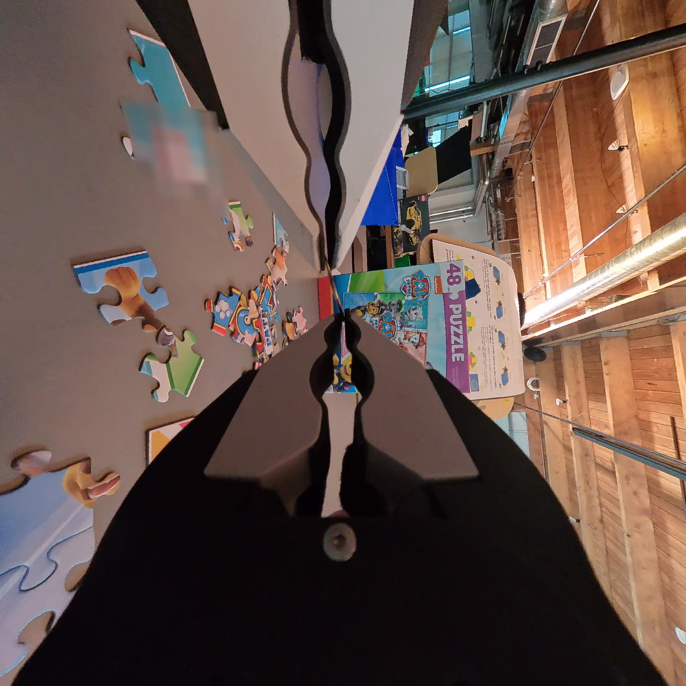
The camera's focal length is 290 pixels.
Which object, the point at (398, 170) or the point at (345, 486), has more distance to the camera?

The point at (398, 170) is deeper.

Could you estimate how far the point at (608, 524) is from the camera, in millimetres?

Approximately 4559 mm.

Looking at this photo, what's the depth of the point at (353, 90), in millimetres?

Its depth is about 90 mm.

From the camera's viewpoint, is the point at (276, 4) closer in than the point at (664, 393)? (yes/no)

yes

